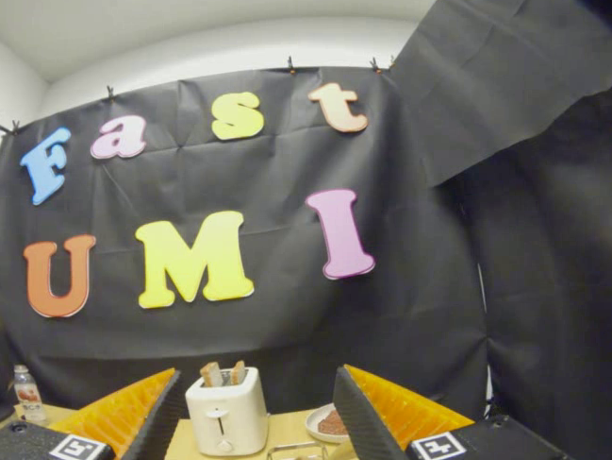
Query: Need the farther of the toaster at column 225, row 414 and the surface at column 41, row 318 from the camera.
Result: the surface at column 41, row 318
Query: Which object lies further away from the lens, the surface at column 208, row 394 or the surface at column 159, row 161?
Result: the surface at column 159, row 161
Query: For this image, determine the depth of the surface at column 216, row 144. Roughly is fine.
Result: 103 cm
